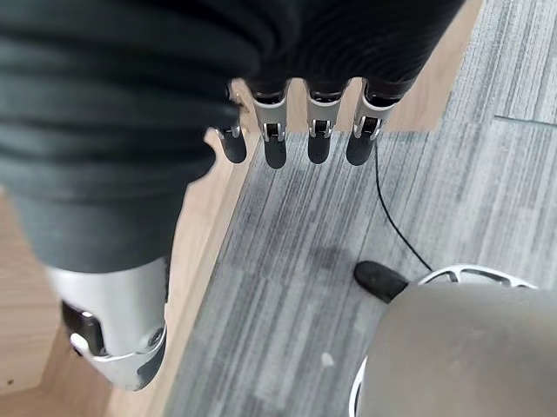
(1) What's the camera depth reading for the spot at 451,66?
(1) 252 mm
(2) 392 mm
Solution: (2) 392 mm
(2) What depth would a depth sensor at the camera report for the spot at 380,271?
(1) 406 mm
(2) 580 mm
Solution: (2) 580 mm
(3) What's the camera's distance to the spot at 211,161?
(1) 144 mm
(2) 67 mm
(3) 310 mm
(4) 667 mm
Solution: (2) 67 mm
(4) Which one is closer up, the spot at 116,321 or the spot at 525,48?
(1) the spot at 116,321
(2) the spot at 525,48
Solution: (1) the spot at 116,321
